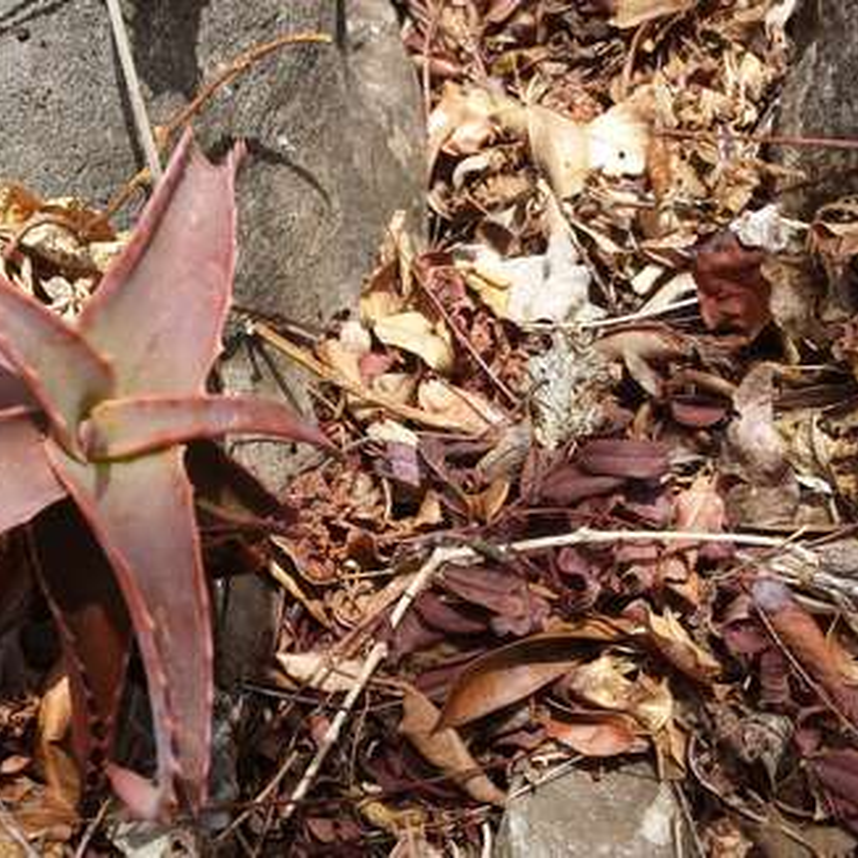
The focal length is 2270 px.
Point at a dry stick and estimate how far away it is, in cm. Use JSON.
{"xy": [472, 554], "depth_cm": 69.8}
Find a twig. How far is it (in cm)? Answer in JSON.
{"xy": [367, 675], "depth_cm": 68.9}
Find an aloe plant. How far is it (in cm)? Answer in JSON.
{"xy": [56, 438], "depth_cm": 57.2}
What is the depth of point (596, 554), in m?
0.699
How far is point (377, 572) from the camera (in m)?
0.707
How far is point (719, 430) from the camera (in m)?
0.728
